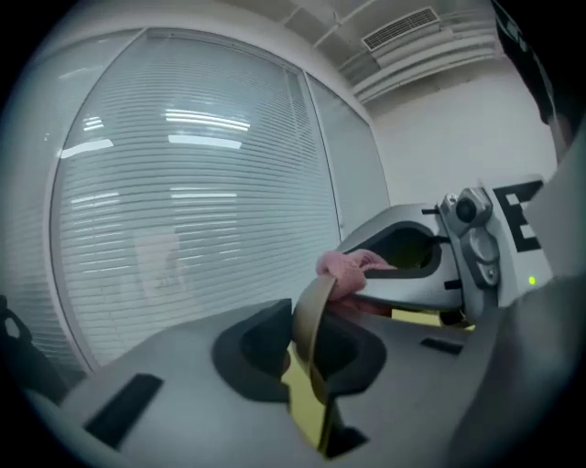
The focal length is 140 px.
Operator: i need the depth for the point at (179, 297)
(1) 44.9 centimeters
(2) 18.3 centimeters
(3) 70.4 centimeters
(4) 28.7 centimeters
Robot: 4
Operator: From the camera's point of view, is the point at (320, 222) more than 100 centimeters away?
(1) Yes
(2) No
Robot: 2
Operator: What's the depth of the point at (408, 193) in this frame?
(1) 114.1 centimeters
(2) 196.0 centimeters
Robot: 1
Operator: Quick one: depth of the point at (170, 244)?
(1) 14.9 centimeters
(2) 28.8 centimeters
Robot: 2
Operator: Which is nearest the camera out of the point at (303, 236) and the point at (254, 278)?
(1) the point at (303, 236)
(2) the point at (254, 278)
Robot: 2
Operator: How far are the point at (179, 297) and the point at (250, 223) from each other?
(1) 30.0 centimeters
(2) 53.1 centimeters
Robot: 1
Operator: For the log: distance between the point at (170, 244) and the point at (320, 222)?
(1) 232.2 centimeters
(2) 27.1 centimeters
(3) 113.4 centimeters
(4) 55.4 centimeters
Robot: 4
